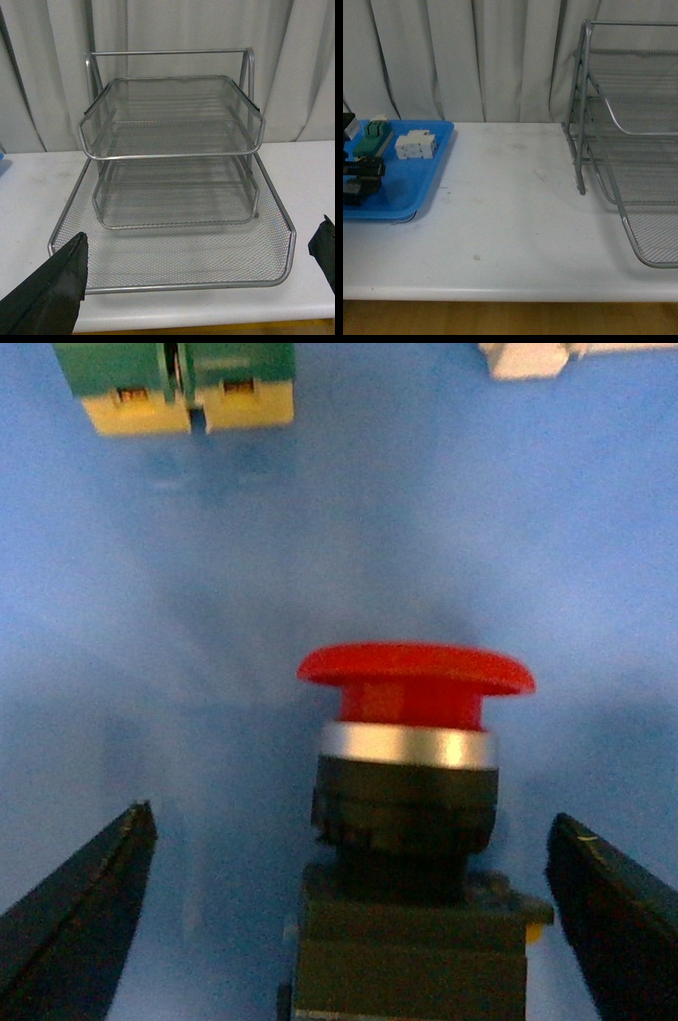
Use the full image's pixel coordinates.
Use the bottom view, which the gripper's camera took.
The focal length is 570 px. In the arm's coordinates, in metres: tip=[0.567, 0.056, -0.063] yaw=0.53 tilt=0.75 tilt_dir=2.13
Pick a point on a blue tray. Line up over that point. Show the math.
Blue tray: at (24, 624)
Going straight down, the gripper lands at: (339, 809)
Gap right in the image: about -0.067 m
Gap up in the image: about 0.037 m
Image right, in the arm's axes = (cos(yaw), sin(yaw)) = (cos(0.53), sin(0.53)) = (0.863, 0.506)
Image up, in the arm's axes = (-sin(yaw), cos(yaw)) = (-0.506, 0.863)
Move = gap right * image right + gap up * image up = -0.067 * (0.863, 0.506) + 0.037 * (-0.506, 0.863) = (-0.077, -0.002) m
Goal = tip + move = (0.567, 0.056) + (-0.077, -0.002) = (0.490, 0.054) m
Distance to move = sqrt((-0.077)^2 + (-0.002)^2) = 0.077 m
Lined up before moving (within 0.02 m)? 0.077 >= 0.02, so no
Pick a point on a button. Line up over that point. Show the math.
Button: at (417, 671)
Going straight down, the gripper lands at: (339, 809)
Gap right in the image: about 0.009 m
Gap up in the image: about 0.020 m
Image right, in the arm's axes = (cos(yaw), sin(yaw)) = (cos(0.53), sin(0.53)) = (0.863, 0.506)
Image up, in the arm's axes = (-sin(yaw), cos(yaw)) = (-0.506, 0.863)
Move = gap right * image right + gap up * image up = 0.009 * (0.863, 0.506) + 0.020 * (-0.506, 0.863) = (-0.002, 0.022) m
Goal = tip + move = (0.567, 0.056) + (-0.002, 0.022) = (0.565, 0.078) m
Distance to move = sqrt((-0.002)^2 + 0.022^2) = 0.022 m
Lined up before moving (within 0.02 m)? 0.022 >= 0.02, so no
